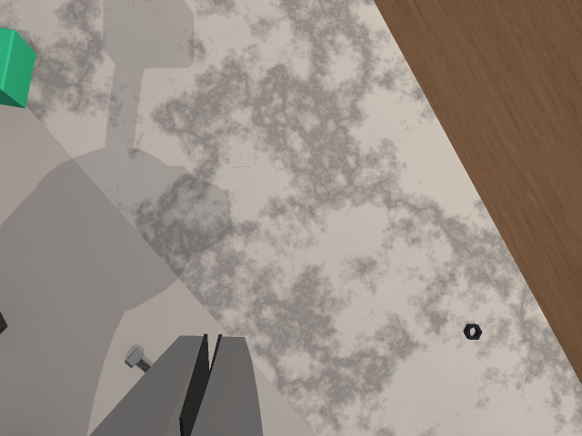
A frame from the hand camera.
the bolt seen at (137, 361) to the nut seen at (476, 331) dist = 21.3 cm
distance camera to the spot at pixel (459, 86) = 137.9 cm
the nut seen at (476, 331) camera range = 33.1 cm
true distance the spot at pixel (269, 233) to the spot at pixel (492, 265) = 15.1 cm
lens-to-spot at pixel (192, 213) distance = 31.2 cm
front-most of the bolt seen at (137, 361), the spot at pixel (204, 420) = the spot at pixel (204, 420)
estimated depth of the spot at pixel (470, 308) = 33.4 cm
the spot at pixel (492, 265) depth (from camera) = 33.8 cm
